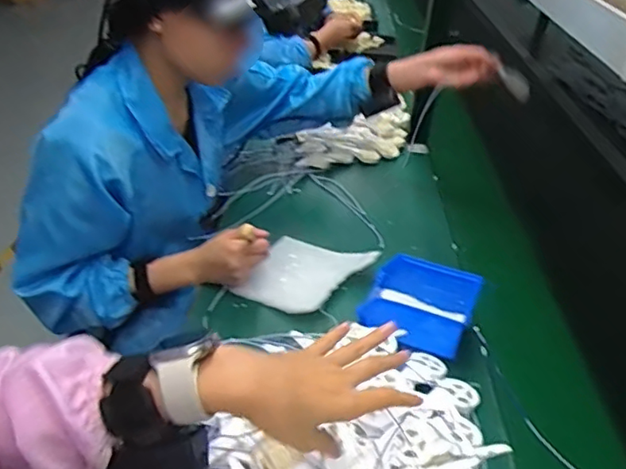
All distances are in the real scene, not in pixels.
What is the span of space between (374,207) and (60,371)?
0.82 m

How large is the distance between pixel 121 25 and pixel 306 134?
493 millimetres

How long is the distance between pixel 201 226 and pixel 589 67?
117.3 cm

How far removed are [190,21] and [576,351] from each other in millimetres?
1112

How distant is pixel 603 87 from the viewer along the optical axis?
1.52m

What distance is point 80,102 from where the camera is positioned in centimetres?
75.5

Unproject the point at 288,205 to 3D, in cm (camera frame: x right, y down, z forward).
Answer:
(-4.3, -5.3, 104.6)

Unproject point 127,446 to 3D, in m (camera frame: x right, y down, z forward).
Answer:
(-0.129, 0.147, 0.404)

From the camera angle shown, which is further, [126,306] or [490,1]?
[490,1]

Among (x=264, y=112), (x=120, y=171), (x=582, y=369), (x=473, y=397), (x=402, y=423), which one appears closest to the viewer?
(x=402, y=423)

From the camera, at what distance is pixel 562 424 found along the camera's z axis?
1.32 meters

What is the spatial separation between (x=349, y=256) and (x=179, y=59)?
36.3 cm

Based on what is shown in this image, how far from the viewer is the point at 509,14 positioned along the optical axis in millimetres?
1308

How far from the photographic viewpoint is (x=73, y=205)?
2.541 feet

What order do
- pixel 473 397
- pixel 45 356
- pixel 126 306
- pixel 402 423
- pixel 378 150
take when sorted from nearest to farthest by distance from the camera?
pixel 45 356 < pixel 402 423 < pixel 473 397 < pixel 126 306 < pixel 378 150

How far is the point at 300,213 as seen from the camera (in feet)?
3.46

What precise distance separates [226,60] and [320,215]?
37.5 centimetres

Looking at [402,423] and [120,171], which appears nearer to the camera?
[402,423]

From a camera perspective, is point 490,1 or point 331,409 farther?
point 490,1

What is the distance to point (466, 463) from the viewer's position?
21.87 inches

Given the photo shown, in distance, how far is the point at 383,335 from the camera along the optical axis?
0.50 metres

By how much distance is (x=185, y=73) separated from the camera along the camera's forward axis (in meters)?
0.81

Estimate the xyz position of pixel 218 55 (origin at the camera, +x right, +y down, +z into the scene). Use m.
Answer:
(-0.126, -0.237, 0.776)
